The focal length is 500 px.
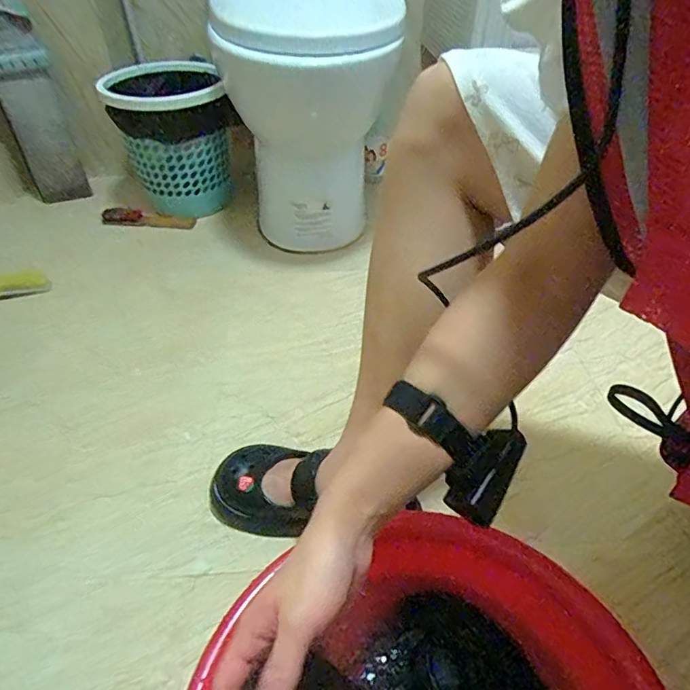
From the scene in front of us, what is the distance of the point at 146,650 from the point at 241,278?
0.629m

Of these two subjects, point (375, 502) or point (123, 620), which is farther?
point (123, 620)

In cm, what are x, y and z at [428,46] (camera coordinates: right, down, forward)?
(22.1, -78.7, 130.8)

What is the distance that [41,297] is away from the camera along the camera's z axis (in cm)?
93.0

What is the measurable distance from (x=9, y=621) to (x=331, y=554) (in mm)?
437

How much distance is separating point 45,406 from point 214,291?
33.4 centimetres

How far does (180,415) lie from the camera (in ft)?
2.416

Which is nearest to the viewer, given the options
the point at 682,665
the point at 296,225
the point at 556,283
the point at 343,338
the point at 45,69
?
the point at 556,283

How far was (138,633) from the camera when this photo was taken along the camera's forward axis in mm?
522

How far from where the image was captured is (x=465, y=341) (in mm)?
346

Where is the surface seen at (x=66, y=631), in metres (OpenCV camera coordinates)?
(-0.292, 0.300, 0.520)

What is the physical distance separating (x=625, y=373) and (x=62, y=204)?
1.185 metres

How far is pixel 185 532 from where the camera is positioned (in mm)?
604

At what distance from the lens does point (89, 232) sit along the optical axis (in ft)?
3.464

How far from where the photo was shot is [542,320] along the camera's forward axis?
1.121ft

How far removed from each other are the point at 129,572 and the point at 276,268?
60.5 centimetres

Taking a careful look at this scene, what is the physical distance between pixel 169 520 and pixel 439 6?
132.4cm

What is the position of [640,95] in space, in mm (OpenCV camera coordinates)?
(128, -108, 215)

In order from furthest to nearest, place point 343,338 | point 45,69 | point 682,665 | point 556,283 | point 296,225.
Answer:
point 45,69 > point 296,225 > point 343,338 > point 682,665 > point 556,283

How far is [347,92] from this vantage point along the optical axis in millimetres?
899

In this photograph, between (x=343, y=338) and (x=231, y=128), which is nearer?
(x=343, y=338)

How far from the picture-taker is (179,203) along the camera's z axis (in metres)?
1.090
